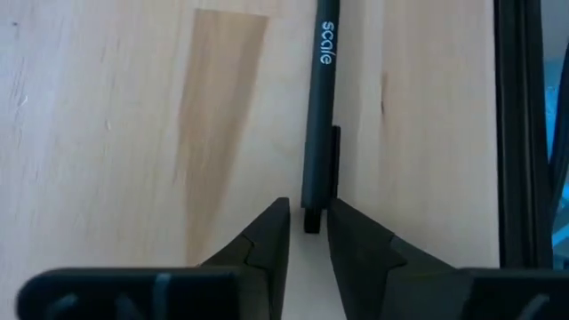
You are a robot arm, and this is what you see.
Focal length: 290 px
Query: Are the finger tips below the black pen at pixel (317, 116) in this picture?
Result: Yes.
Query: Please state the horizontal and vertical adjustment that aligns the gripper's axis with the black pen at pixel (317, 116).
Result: It's 0.2 centimeters right and 3.5 centimeters up in the gripper's frame.
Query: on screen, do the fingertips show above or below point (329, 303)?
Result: The fingertips appear above point (329, 303) in the photo.
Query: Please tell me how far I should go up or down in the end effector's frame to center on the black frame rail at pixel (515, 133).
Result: It's 2.6 centimeters up in the gripper's frame.
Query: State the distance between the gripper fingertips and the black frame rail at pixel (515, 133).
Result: About 9.1 centimeters straight-line.
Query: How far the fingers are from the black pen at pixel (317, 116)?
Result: roughly 3.7 centimeters
